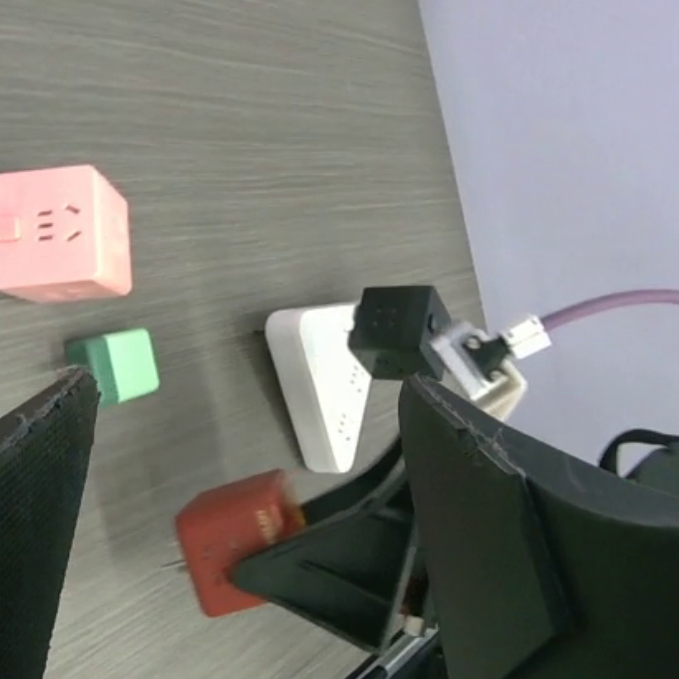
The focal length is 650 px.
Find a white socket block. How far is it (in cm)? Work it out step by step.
Position in the image: (322, 377)
Edge pixels: (307, 308), (341, 471)
Span in the image = sqrt((341 - 307)^2 + (471 - 308)^2) = 167 px
True span ≈ 12.8 cm
Depth = focal length * true span / span in the image = 650 * 12.8 / 167 = 49.8 cm
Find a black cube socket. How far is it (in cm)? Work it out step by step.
Position in the image: (400, 319)
Edge pixels: (399, 286), (399, 379)
Span in the image = 379 - 286 = 93 px
True span ≈ 7.3 cm
Depth = focal length * true span / span in the image = 650 * 7.3 / 93 = 51.0 cm
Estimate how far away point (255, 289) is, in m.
0.504
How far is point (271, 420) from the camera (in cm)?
49.5
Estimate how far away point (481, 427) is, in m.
0.109
